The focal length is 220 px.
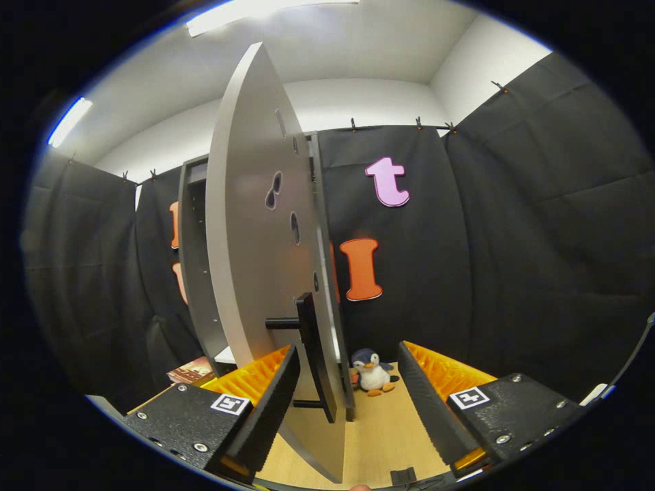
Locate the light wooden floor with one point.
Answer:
(381, 437)

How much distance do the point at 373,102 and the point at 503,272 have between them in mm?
1313

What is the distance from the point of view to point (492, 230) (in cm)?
73.9

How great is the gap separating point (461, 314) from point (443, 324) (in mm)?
100

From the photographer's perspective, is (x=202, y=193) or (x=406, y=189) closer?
(x=202, y=193)

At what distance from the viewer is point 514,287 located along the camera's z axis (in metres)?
0.623

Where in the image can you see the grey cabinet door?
(252, 224)

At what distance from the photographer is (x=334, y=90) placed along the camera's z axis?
115.0cm

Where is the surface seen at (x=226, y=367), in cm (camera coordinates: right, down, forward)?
(-30.0, 39.5, 50.3)

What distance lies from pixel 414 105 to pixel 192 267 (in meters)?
1.557

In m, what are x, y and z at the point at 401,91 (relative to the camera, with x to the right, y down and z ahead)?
(0.479, -1.258, 1.135)

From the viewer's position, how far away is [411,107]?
1101mm

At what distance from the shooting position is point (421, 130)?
3.130ft

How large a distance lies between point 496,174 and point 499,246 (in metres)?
0.345

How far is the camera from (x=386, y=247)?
2.995 feet

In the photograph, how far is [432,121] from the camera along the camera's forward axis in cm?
107.2

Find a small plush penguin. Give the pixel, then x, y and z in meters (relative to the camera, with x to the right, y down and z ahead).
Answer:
(371, 371), at (0.127, 0.444, 0.576)

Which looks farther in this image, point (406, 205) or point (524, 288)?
point (406, 205)

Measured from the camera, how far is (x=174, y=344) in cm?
90.1

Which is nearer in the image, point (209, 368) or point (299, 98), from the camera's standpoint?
point (209, 368)
